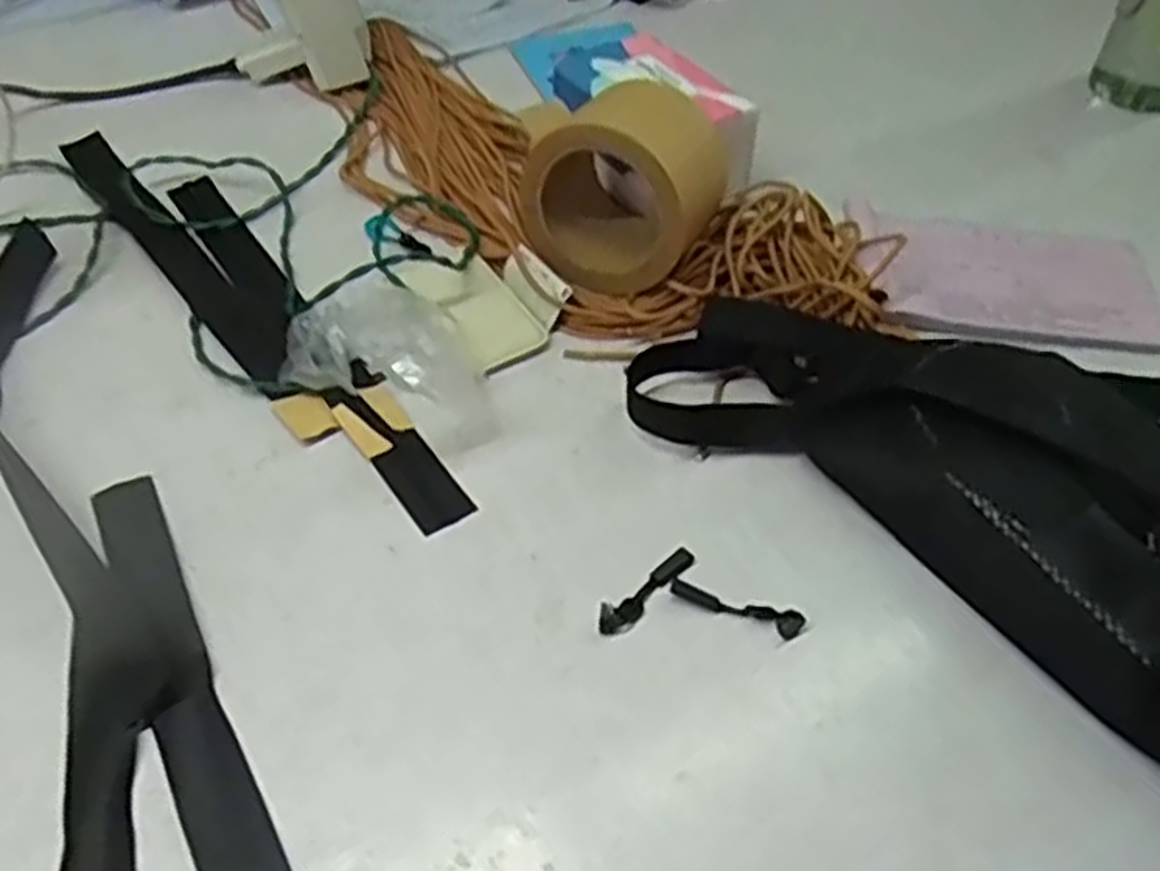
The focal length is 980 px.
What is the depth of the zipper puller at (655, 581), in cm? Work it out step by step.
Edges: (598, 627), (694, 558)
Actual span ≈ 5.7 cm
Apparent span = √((694 − 598)² + (627 − 558)²) = 118 px
Distance = focal length × actual span / apparent span = 980 × 5.7 / 118 = 47.3 cm
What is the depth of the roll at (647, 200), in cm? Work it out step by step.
Edges: (625, 81), (625, 295)
Actual span ≈ 12.8 cm
Apparent span = 295 − 81 = 214 px
Distance = focal length × actual span / apparent span = 980 × 12.8 / 214 = 58.6 cm
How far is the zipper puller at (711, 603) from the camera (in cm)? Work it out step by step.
Edges: (672, 580), (802, 630)
Actual span ≈ 6.6 cm
Apparent span = √((802 − 672)² + (630 − 580)²) = 139 px
Distance = focal length × actual span / apparent span = 980 × 6.6 / 139 = 46.5 cm
